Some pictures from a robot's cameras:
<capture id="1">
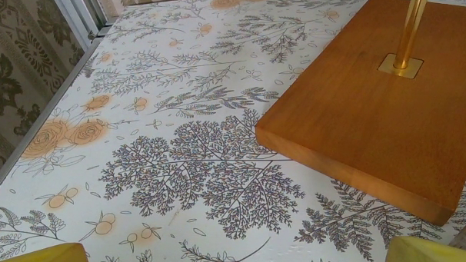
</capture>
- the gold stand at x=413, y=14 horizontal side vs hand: right
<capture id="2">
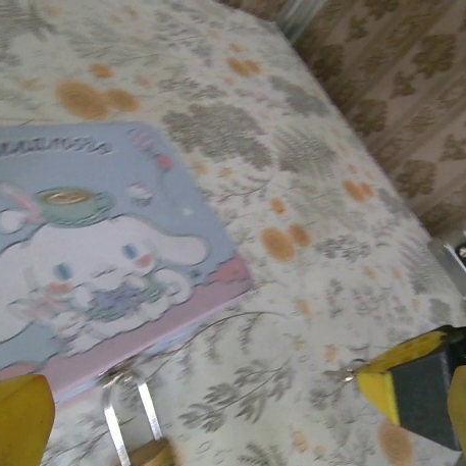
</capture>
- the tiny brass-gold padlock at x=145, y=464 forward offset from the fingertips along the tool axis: 6.0 centimeters
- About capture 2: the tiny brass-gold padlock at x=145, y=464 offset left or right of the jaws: left 5.1 centimeters
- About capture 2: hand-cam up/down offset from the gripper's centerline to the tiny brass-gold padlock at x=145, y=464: down 11.3 centimeters
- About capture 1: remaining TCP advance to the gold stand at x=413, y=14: 14.0 centimeters
